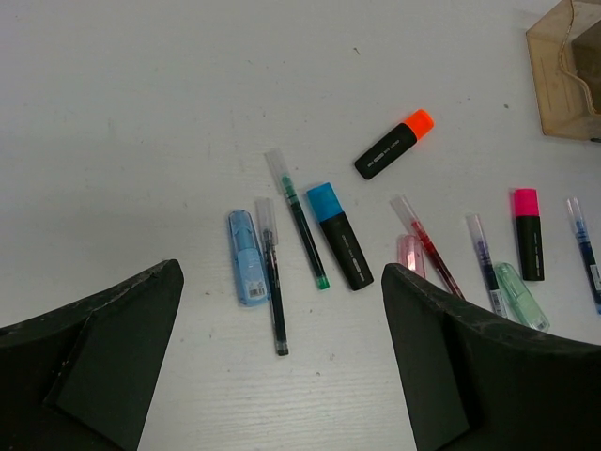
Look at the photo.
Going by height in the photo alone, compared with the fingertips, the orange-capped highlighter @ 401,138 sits higher.
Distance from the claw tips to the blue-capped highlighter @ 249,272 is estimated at 0.173 m.
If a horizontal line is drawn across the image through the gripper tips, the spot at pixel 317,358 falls below it.
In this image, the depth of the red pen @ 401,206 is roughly 0.386 m.
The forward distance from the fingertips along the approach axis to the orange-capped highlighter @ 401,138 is 0.236 m.
